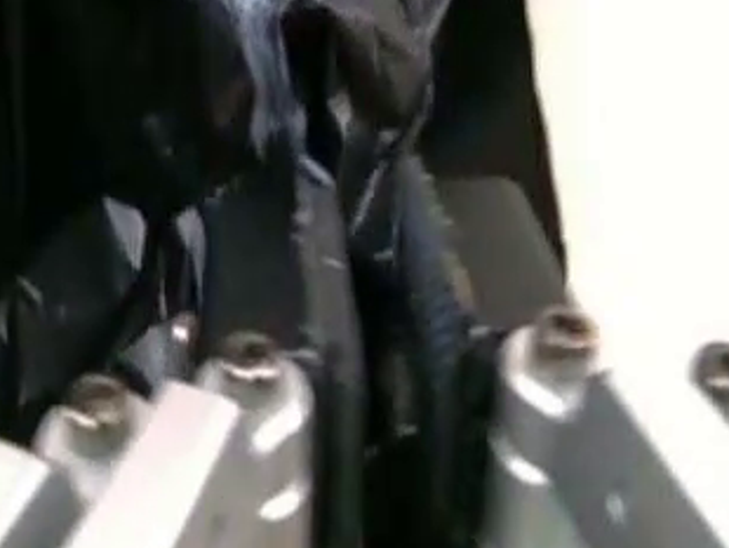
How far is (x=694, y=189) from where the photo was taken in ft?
0.862

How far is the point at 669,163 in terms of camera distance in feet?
0.852

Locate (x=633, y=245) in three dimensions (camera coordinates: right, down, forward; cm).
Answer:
(8.9, -0.8, 27.2)

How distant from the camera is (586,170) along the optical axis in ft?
0.857

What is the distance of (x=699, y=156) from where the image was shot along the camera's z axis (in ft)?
0.847

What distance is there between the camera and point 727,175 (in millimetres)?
261

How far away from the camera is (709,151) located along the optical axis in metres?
0.257

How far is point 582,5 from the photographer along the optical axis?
0.786 ft

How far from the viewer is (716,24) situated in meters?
0.241

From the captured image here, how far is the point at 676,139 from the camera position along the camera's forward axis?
256 millimetres
